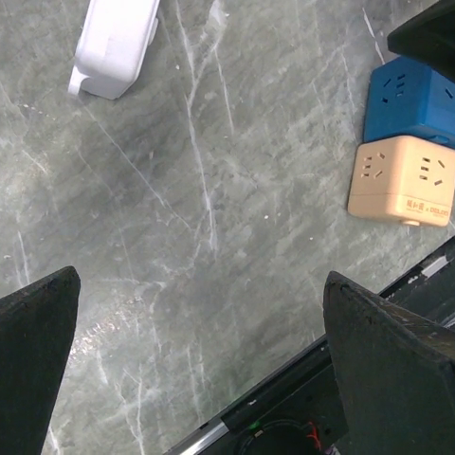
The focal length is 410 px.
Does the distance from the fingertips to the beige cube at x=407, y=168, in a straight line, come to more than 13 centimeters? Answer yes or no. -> yes
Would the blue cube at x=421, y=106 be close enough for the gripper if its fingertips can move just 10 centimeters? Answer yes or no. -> no
